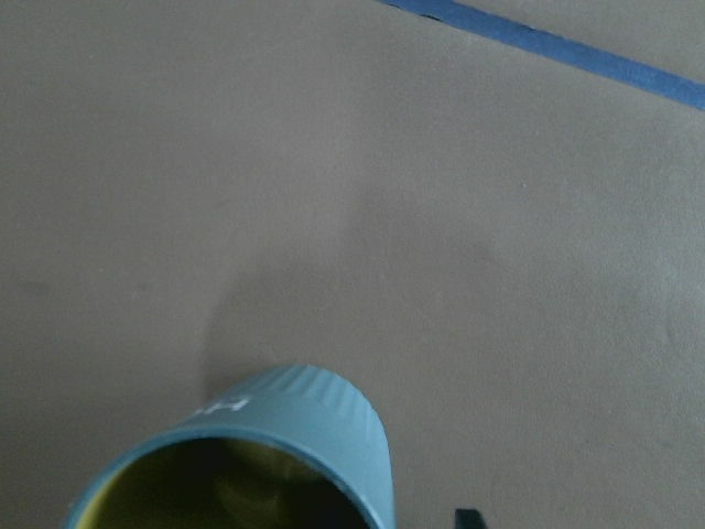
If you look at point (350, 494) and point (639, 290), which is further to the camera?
point (639, 290)

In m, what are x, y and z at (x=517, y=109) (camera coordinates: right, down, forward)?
(0.068, -0.064, 0.214)

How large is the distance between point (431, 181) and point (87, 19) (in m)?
0.17

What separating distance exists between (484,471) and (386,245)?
10.2 centimetres

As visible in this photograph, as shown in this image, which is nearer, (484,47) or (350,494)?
(350,494)

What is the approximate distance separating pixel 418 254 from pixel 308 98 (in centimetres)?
8.1

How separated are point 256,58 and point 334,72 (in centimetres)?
3.5

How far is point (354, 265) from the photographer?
0.21m

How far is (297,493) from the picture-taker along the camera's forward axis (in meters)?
0.21

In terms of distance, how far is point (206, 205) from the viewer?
219 millimetres

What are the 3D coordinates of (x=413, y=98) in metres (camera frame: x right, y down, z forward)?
(0.025, -0.070, 0.216)

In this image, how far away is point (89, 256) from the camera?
0.22 metres

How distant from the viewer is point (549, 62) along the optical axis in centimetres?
21.4

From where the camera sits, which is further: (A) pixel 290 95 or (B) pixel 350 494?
(A) pixel 290 95

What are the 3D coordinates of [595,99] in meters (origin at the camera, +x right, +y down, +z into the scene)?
(0.101, -0.068, 0.212)

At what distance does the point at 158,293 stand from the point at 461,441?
0.468 feet

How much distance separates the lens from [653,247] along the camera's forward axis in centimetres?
20.9

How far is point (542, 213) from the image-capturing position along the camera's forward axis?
212 mm

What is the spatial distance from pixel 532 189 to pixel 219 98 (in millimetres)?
139

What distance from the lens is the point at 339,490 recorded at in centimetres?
20.6

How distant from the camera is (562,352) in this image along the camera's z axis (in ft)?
0.69
